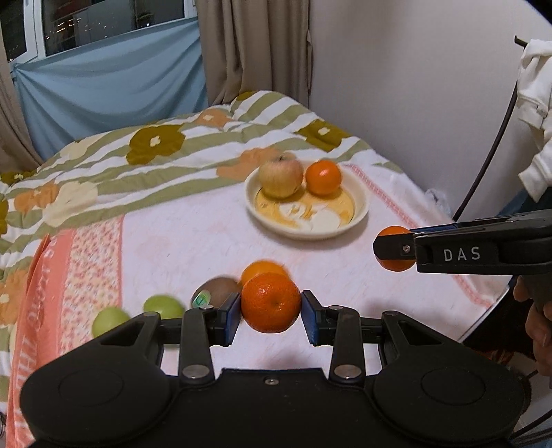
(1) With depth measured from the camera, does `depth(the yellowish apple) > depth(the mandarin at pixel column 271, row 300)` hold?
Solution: yes
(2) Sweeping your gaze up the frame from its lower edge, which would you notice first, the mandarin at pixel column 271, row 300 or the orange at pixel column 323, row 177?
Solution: the mandarin
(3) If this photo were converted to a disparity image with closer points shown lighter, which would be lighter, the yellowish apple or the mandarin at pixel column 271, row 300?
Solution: the mandarin
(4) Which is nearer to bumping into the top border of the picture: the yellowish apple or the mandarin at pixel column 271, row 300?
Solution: the yellowish apple
